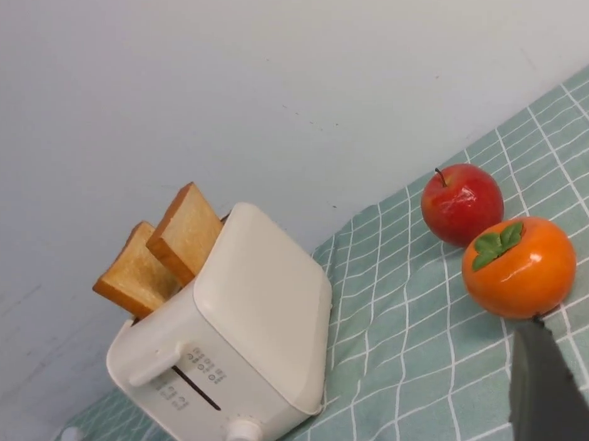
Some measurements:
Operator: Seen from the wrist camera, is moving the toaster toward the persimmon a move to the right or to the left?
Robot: right
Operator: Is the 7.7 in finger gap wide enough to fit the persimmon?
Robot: yes
